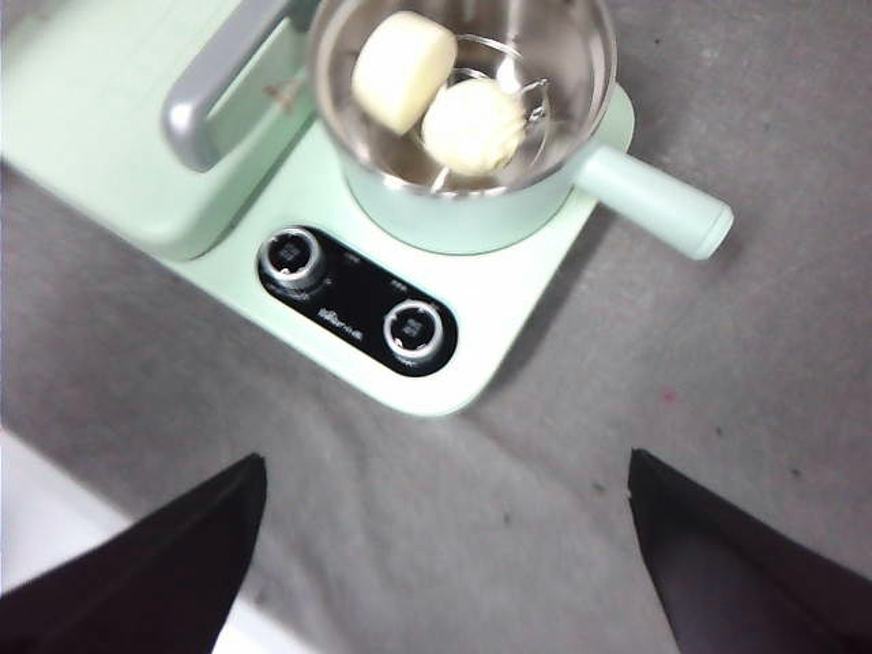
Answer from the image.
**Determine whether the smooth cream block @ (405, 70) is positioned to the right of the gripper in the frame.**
no

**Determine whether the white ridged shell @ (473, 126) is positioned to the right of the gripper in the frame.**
yes

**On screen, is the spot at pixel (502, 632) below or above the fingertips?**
Below.

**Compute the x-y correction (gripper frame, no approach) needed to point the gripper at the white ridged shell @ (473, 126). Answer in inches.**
0.5 inches to the right / 2.1 inches up.

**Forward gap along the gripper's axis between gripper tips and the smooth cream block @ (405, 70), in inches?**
About 9.8 inches.

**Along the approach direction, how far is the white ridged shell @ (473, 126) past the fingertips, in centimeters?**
Roughly 23.7 centimeters.

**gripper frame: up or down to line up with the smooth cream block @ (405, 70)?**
Up.

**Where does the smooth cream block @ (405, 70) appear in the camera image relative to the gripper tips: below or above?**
Above.

